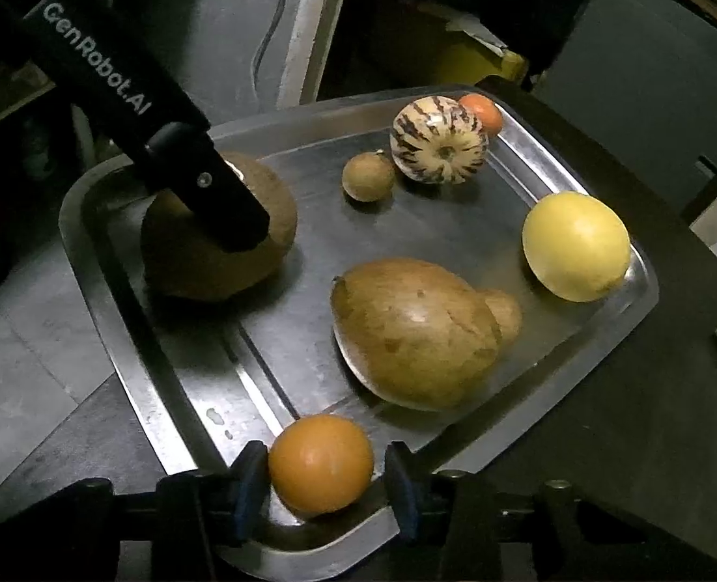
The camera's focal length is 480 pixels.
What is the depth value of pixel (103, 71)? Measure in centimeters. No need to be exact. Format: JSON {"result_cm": 9}
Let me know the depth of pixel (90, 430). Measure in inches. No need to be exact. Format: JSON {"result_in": 6}
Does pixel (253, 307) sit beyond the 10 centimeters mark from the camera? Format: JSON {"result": true}
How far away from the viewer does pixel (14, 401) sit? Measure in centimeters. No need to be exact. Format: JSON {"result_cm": 81}
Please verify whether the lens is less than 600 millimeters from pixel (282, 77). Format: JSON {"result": false}
